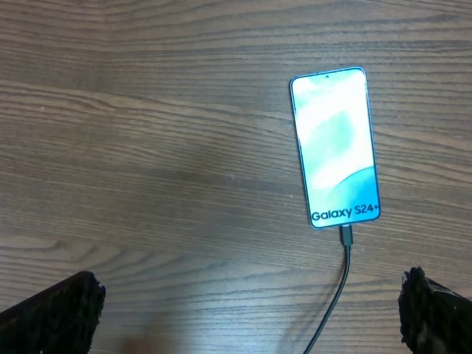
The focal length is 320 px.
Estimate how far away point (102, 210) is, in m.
0.340
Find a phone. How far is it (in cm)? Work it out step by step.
Position in the image: (329, 93)
Edges: (326, 72), (347, 224)
Apparent size = √((347 − 326)² + (224 − 72)²) = 153 px
Actual size ≈ 15.7 cm
Distance from the camera = focal length × actual size ÷ apparent size = 320 × 15.7 ÷ 153 = 32.8 cm
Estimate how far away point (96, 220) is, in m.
0.341
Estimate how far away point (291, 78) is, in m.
0.325
